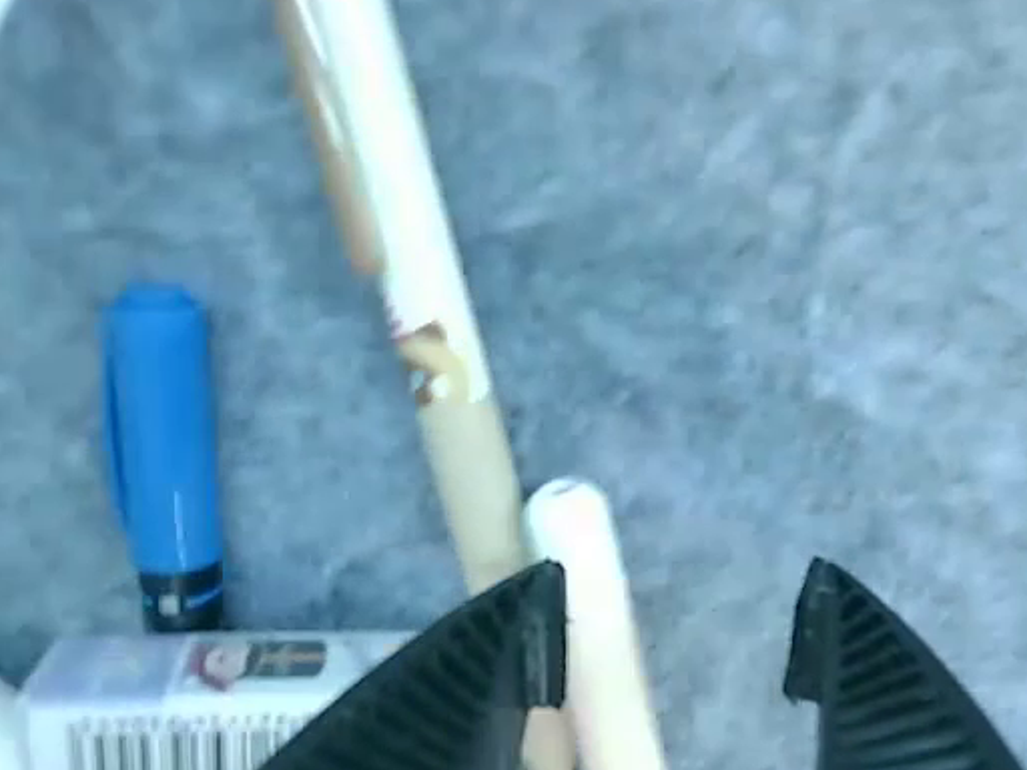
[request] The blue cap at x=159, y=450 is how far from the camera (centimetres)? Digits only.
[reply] 12
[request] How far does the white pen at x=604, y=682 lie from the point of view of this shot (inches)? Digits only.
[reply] 5
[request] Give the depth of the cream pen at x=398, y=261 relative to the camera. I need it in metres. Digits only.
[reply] 0.11
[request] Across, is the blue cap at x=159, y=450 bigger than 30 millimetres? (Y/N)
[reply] N
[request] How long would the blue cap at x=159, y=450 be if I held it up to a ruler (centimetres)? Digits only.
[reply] 4
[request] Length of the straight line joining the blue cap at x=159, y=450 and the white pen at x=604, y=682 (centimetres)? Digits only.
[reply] 7
